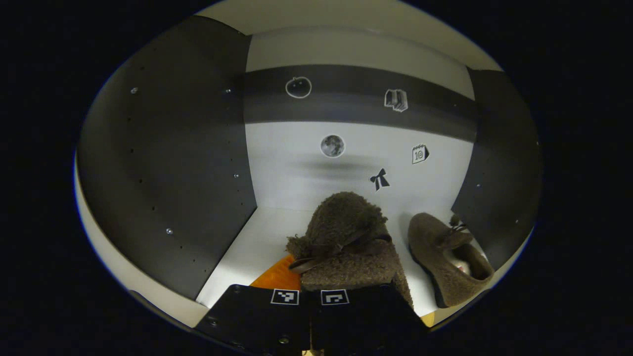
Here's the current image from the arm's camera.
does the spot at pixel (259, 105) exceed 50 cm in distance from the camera Nope
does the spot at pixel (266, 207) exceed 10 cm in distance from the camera Yep
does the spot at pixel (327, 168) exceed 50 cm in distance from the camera Nope
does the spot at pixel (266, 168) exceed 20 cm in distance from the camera Yep
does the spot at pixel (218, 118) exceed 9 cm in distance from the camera Yep
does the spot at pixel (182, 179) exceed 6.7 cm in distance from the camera Yep
